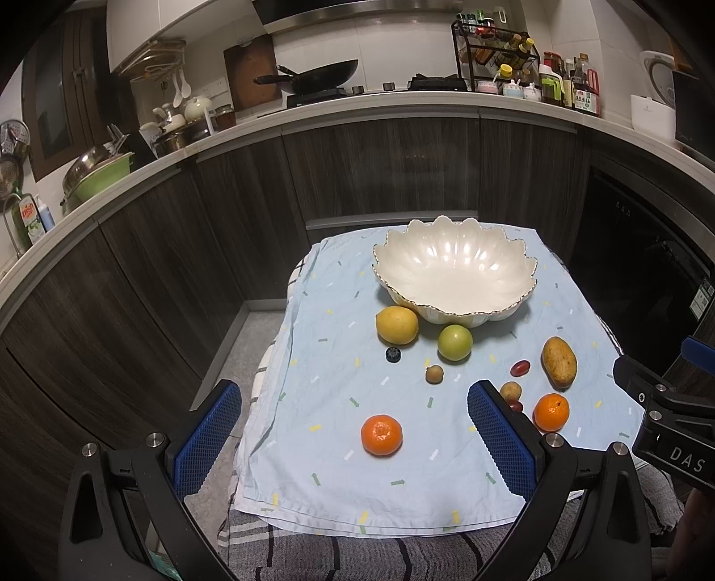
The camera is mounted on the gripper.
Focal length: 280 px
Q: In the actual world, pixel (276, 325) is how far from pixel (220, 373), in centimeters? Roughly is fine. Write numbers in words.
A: thirty-two centimetres
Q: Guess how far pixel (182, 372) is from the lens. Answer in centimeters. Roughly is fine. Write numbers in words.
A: seventy-seven centimetres
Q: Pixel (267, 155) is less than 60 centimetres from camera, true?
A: no
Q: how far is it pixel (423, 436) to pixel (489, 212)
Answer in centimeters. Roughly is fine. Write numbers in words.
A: seventy-six centimetres
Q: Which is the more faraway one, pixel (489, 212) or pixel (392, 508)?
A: pixel (489, 212)
